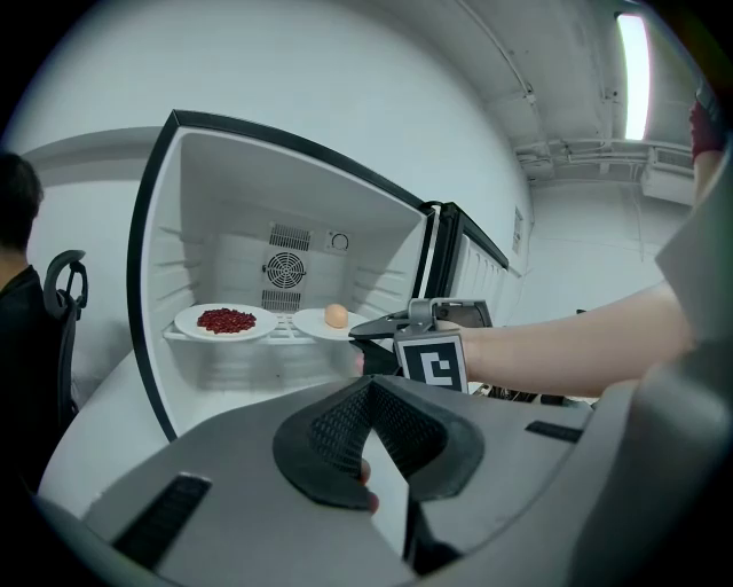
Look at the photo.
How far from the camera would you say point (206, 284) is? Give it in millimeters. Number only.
280
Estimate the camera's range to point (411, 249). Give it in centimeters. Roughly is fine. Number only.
31
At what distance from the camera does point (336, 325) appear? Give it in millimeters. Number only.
304
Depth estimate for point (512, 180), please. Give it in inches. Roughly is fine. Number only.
58
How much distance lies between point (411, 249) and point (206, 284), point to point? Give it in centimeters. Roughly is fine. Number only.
42
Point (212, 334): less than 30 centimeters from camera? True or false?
True.
